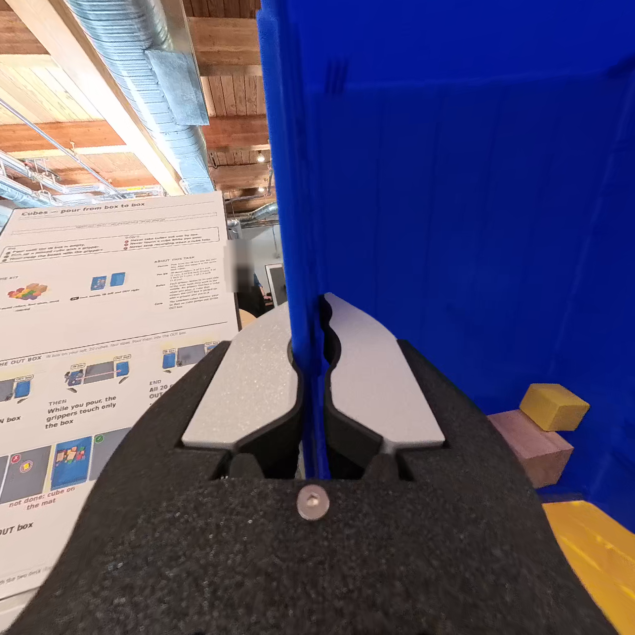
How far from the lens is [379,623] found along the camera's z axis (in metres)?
0.04

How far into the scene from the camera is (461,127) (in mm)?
155

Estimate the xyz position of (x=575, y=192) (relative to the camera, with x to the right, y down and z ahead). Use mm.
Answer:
(163, -79, 169)

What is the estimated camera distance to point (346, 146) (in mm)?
155

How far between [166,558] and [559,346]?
0.862 feet

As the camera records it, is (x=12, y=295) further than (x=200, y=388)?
Yes

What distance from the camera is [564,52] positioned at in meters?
0.14

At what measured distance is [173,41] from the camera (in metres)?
1.64

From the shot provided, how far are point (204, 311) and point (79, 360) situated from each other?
0.425 ft

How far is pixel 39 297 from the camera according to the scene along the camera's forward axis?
0.30 m

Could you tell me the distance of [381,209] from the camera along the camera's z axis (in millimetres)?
167

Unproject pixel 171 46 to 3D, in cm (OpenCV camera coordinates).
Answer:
(-90.3, -167.0, 164.4)

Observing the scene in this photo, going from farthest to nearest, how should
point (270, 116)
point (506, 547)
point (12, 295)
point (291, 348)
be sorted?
point (12, 295)
point (291, 348)
point (270, 116)
point (506, 547)

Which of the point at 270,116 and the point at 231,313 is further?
the point at 231,313

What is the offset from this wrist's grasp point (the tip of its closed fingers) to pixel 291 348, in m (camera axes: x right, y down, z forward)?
(-0.008, 0.020, -0.051)

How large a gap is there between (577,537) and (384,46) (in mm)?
349

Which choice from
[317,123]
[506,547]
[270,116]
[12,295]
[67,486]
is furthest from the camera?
[12,295]

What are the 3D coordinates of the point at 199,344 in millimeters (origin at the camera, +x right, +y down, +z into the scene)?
(-131, 30, 295)

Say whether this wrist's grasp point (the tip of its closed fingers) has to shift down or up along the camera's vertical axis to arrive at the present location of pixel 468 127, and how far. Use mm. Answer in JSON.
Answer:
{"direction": "up", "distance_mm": 101}

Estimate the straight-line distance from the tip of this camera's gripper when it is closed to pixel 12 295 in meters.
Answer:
0.38

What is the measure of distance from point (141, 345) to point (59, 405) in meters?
0.09

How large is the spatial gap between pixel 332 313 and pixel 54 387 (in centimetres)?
31.2

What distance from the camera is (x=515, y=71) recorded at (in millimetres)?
145

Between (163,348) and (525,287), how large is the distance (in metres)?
0.33

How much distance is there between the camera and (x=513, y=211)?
0.563 ft

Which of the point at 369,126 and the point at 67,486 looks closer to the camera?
the point at 369,126

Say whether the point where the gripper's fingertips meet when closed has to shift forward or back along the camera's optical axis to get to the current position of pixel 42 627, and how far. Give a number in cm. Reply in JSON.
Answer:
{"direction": "back", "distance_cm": 10.5}
